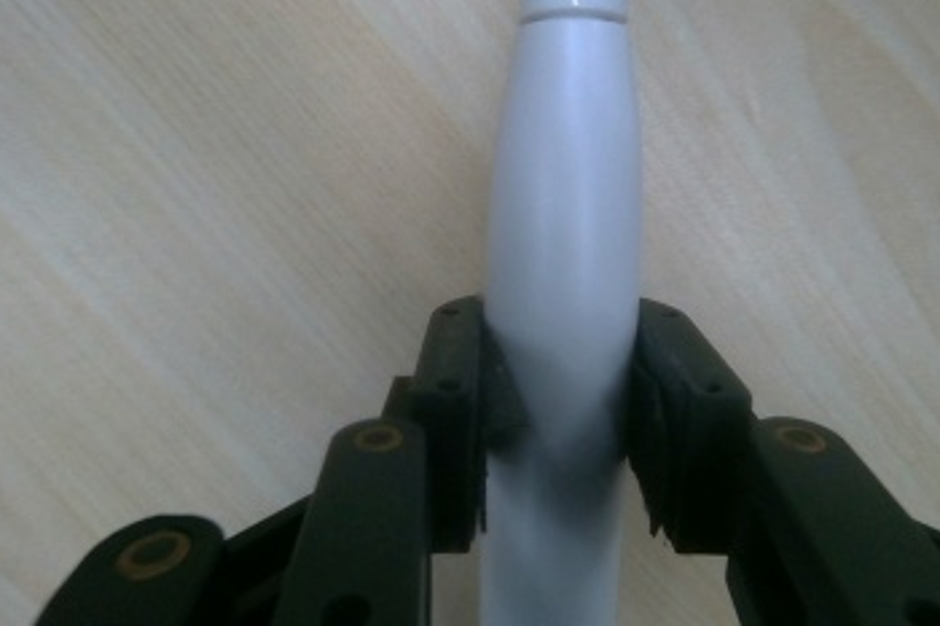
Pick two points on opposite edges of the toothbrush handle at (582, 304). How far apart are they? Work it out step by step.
Actual span ≈ 2.2 cm
Opposite edges: (484, 300), (637, 307)
Apparent span = √((637 - 484)² + (307 - 300)²) = 153 px
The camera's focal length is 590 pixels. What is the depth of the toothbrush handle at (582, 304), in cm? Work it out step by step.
Depth = focal length × actual span / apparent span = 590 × 2.2 / 153 = 8.5 cm
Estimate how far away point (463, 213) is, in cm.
12.0
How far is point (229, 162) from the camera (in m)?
0.119
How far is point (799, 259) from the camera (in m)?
0.121
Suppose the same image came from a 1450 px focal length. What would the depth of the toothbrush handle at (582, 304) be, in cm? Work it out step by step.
Depth = focal length × actual span / apparent span = 1450 × 2.2 / 153 = 20.8 cm
